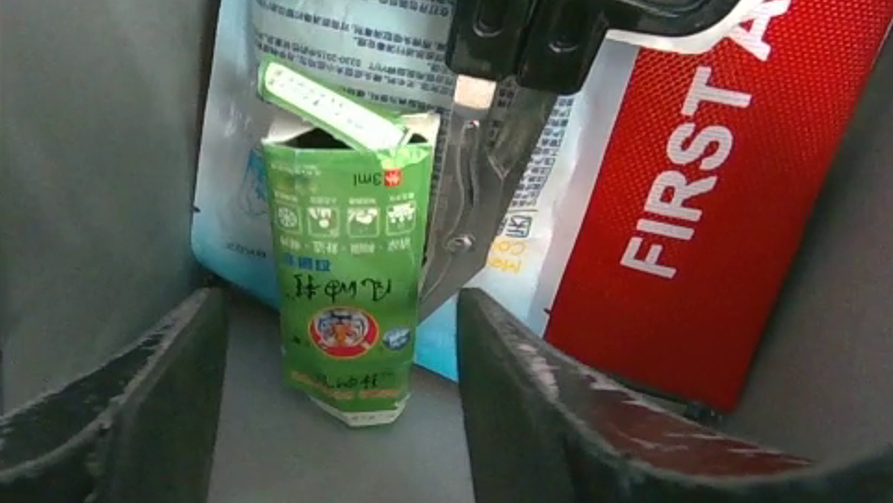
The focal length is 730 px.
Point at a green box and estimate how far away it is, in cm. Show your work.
Pixel: (348, 203)
Opposite edges: (273, 251), (419, 266)
Span in the image = √((419 - 273)² + (266 - 251)²) = 147 px
True span ≈ 3.0 cm
Distance = focal length × true span / span in the image = 730 × 3.0 / 147 = 14.9 cm
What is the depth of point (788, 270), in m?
0.165
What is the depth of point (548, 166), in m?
0.150
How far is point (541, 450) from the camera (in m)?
0.084
